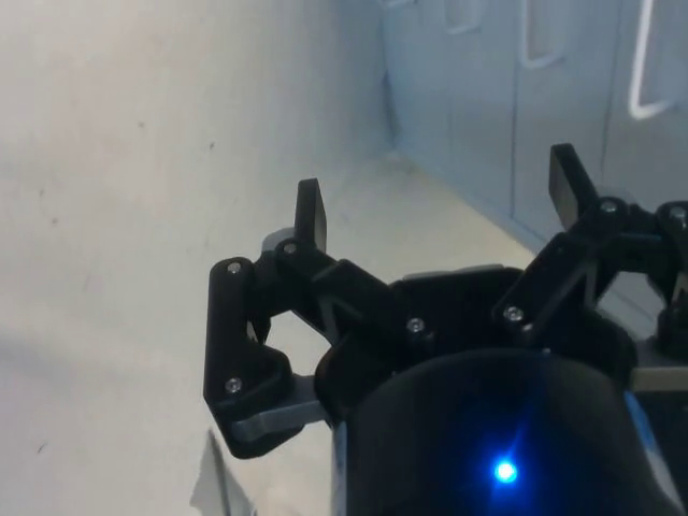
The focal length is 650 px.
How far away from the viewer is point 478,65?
0.41 metres

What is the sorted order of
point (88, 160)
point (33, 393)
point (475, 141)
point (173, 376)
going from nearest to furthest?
point (475, 141), point (88, 160), point (33, 393), point (173, 376)

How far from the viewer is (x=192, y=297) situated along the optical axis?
586 mm

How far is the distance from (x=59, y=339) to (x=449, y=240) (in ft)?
1.27

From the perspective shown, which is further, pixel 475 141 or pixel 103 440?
pixel 103 440

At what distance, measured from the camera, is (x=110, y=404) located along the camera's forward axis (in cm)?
60.8

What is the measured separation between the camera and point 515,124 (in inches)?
15.66

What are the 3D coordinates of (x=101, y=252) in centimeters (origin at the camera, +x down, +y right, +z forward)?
(-1.4, -19.6, 52.7)

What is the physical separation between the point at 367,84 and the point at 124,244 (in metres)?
0.24

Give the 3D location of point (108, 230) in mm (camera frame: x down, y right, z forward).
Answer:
(-31, -188, 520)

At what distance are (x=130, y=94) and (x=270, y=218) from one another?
159 mm

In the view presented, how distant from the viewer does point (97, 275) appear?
53.6 cm

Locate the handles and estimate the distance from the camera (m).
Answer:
(642, 65), 0.287 m

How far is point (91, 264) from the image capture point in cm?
52.9

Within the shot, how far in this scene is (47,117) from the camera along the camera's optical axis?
458 millimetres

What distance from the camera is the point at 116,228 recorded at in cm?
52.2

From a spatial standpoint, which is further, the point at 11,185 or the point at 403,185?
the point at 403,185

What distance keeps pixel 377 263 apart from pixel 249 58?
9.79 inches
